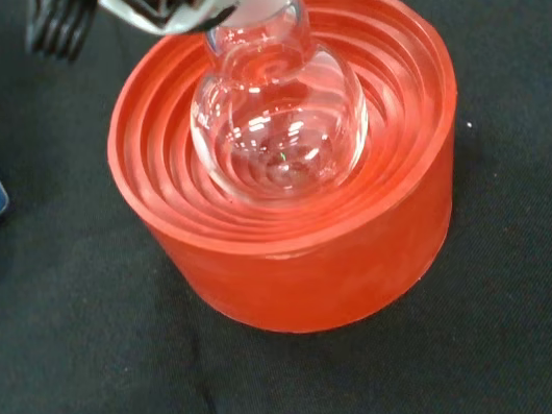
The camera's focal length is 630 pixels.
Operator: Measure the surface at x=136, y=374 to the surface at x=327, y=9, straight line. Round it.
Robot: 12 cm
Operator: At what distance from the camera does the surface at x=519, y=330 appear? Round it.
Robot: 17 cm
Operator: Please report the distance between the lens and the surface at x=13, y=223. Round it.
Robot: 23 cm
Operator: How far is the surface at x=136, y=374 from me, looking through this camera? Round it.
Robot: 19 cm
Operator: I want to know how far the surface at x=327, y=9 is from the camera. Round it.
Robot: 19 cm
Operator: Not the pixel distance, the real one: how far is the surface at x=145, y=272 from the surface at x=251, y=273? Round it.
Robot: 7 cm
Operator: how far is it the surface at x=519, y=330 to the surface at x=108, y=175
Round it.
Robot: 15 cm
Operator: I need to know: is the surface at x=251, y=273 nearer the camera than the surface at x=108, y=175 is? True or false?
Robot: true
